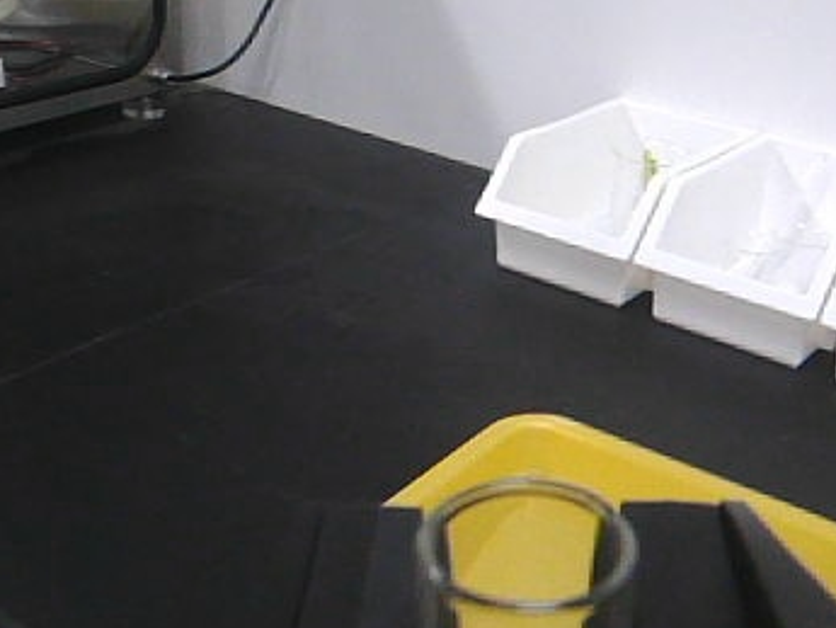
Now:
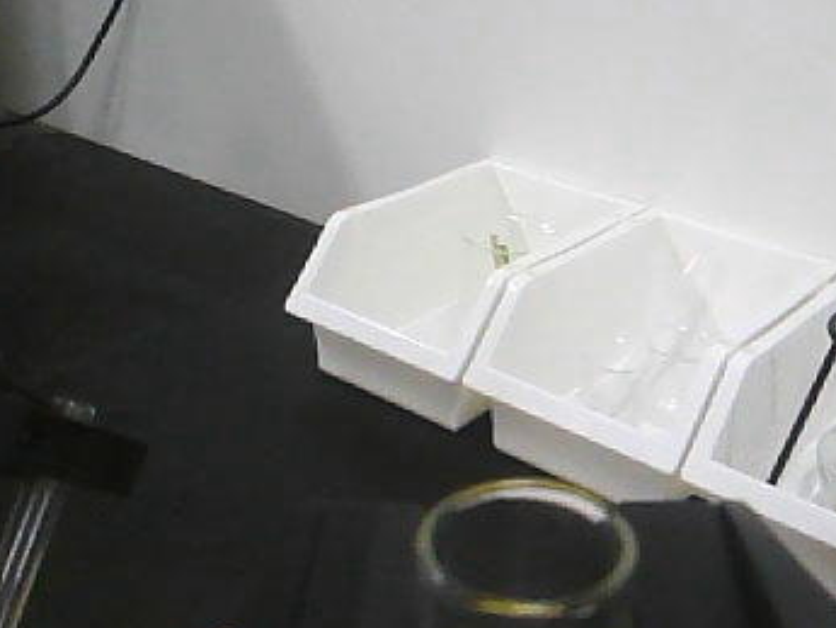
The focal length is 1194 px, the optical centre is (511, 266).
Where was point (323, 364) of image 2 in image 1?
[502, 260]
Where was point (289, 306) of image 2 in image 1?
[479, 210]
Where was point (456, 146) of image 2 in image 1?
[590, 89]
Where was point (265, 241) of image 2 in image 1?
[419, 173]
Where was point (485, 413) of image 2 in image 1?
[646, 290]
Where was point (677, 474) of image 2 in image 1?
[818, 319]
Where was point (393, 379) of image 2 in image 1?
[567, 266]
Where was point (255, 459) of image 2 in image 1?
[470, 323]
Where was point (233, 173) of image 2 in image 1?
[381, 120]
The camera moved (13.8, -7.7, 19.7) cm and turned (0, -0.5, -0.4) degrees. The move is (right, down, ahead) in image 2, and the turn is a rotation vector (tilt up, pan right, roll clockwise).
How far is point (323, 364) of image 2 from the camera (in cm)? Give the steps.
In image 1: (502, 260)
Lens distortion: small
Corrected for the turn = (502, 260) rotated by (0, 0.5, 0.4) degrees = (512, 260)
Parallax in x = 512 - 323 = 189 px
Pixels from centre = 512 - 511 = 1 px
Depth = (focal length * move right - pixels from centre * move ahead) / parallax = (1194 * 13.8 - 1 * 19.7) / 189 = (16477.2 - 19.7) / 189 = 16457.5 / 189 = 87.1 cm
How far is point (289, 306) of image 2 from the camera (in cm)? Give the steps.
In image 1: (479, 210)
Lens distortion: small
Corrected for the turn = (479, 210) rotated by (0, 0.5, 0.4) degrees = (490, 210)
Parallax in x = 490 - 289 = 201 px
Pixels from centre = 490 - 511 = -21 px
Depth = (focal length * move right - pixels from centre * move ahead) / parallax = (1194 * 13.8 - (-21) * 19.7) / 201 = (16477.2 - (-413.7)) / 201 = 16890.9 / 201 = 84.0 cm
